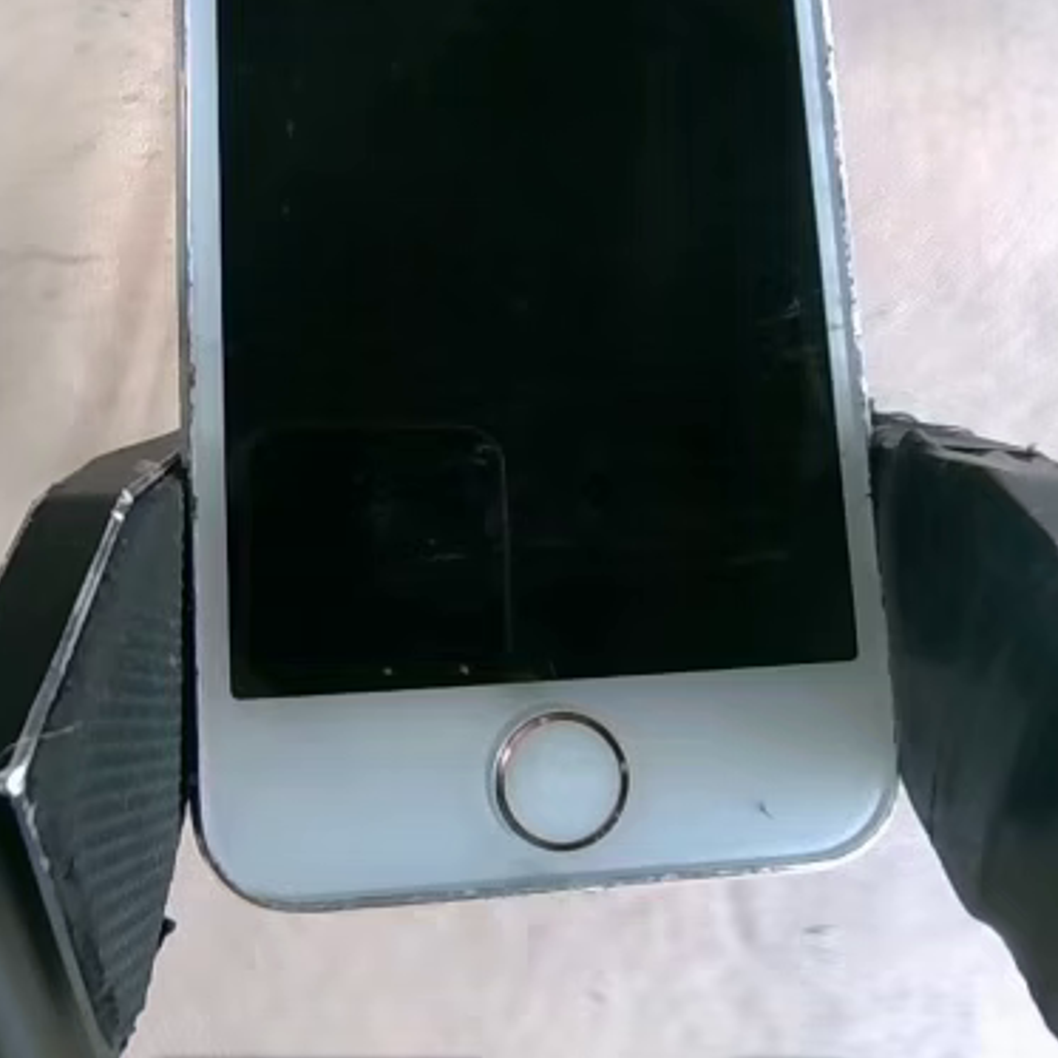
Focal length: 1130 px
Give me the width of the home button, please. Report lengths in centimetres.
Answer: 1.0
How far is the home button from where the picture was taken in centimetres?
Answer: 8.5
